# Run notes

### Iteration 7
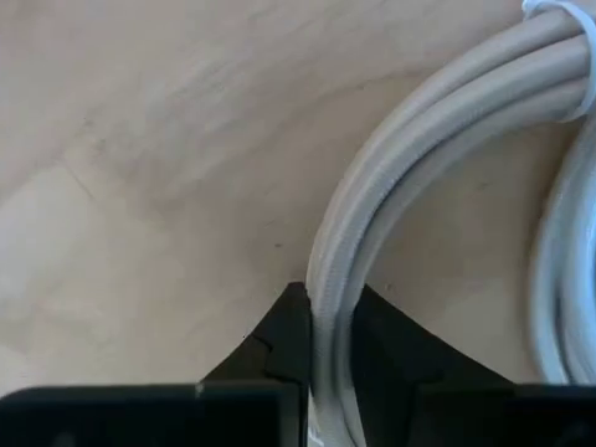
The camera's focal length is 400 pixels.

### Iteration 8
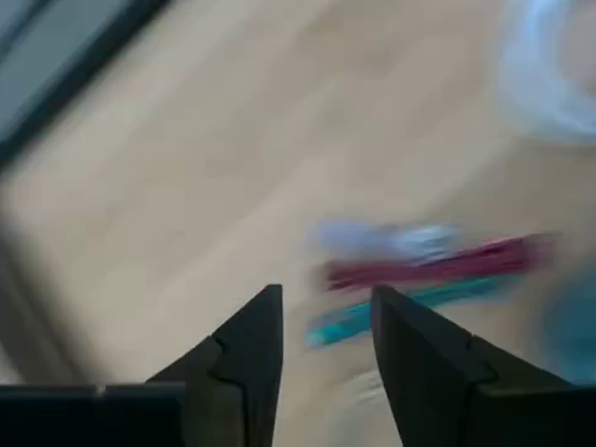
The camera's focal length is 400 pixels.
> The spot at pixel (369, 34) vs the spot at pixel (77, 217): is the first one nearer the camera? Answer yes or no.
yes
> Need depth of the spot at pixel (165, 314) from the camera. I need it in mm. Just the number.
371
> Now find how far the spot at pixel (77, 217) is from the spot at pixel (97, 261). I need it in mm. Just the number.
50
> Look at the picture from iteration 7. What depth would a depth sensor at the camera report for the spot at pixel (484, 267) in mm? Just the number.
115
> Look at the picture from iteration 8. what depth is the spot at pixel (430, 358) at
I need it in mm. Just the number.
70
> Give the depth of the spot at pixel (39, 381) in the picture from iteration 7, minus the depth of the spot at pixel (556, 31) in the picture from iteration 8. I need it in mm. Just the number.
-181
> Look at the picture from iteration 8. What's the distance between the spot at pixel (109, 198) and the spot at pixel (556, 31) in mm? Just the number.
410
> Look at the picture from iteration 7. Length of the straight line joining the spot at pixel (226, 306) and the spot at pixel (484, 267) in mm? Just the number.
76
